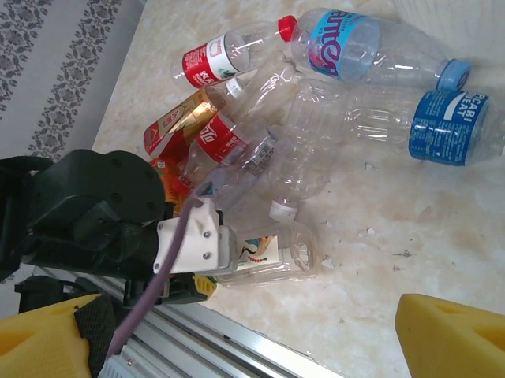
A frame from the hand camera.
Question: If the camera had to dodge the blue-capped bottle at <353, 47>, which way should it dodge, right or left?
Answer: Left.

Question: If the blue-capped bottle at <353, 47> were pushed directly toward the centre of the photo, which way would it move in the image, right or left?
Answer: Left.

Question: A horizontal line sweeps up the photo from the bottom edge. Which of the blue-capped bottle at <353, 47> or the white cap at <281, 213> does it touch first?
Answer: The white cap.

